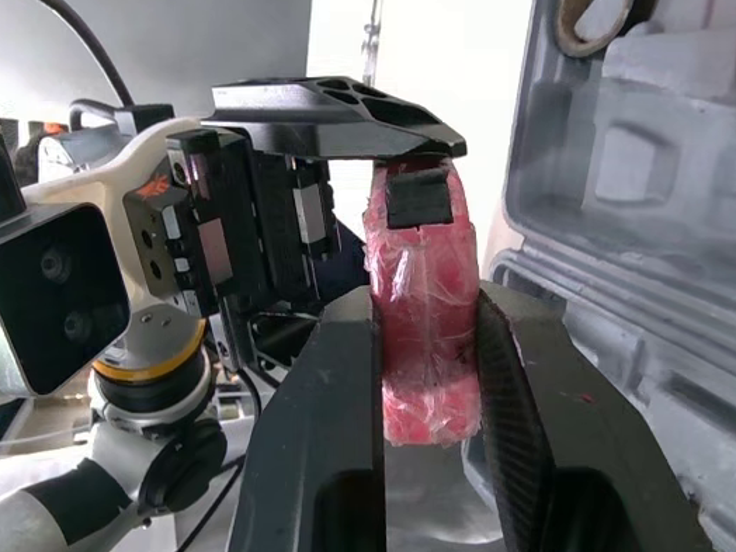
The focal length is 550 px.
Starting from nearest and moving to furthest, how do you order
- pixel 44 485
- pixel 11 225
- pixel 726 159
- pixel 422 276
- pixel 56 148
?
pixel 422 276 → pixel 11 225 → pixel 726 159 → pixel 56 148 → pixel 44 485

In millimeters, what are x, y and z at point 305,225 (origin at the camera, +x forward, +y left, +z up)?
(176, 20, 16)

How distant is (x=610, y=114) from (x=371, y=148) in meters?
0.14

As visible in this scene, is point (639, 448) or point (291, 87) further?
point (291, 87)

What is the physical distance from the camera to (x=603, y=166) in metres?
0.21

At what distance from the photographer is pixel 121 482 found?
31.5 centimetres

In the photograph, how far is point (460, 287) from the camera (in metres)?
0.09

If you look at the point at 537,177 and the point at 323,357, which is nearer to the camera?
the point at 323,357

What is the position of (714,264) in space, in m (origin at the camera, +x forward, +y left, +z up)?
(0.163, -0.105, 0.003)

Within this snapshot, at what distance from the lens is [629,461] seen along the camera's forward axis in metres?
0.06

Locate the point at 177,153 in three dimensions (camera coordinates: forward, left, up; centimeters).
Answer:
(14.5, 5.1, 3.3)

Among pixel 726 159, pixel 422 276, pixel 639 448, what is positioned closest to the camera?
pixel 639 448

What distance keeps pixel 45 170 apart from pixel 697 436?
25.5 centimetres

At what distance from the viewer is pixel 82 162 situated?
20.6cm

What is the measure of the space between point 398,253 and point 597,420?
39mm

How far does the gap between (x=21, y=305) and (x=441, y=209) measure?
3.71 inches

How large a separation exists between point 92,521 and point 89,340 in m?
0.22

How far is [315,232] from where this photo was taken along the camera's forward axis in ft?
0.59

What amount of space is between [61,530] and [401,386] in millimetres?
280

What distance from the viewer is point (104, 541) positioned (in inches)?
12.06

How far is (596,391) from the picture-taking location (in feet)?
0.21

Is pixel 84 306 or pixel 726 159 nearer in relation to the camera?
pixel 84 306

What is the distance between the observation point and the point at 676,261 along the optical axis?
17.2 cm
